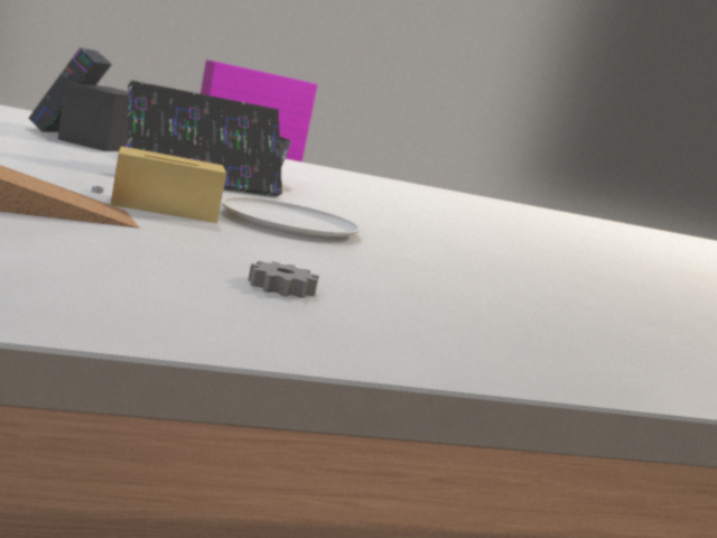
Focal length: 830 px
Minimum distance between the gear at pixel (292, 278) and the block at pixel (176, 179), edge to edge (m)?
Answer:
0.17
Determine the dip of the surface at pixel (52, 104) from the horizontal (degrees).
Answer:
90
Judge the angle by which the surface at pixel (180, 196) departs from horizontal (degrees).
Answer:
90
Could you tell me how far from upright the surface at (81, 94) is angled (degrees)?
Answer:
0
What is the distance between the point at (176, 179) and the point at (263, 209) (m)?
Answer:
0.15
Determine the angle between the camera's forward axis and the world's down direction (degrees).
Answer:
78
